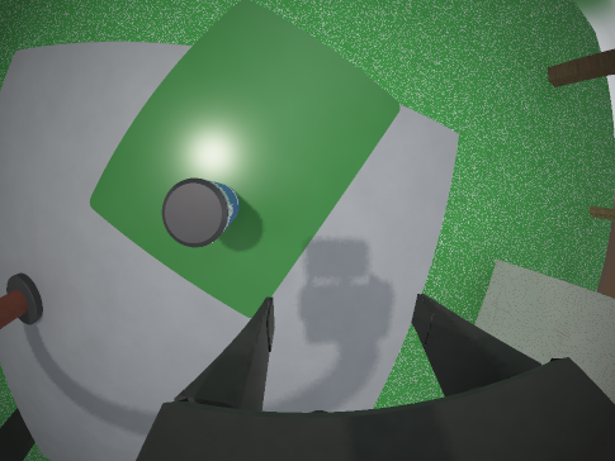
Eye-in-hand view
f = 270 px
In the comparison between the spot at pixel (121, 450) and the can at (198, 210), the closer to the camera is the can at (198, 210).
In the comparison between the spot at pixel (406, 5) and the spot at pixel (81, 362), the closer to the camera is the spot at pixel (81, 362).
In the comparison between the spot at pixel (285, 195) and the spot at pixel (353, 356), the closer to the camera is the spot at pixel (285, 195).
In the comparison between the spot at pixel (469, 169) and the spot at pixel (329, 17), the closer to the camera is the spot at pixel (329, 17).
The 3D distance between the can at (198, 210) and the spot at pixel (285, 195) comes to 16 cm.
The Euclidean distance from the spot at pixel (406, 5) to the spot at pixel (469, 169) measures 102 cm.
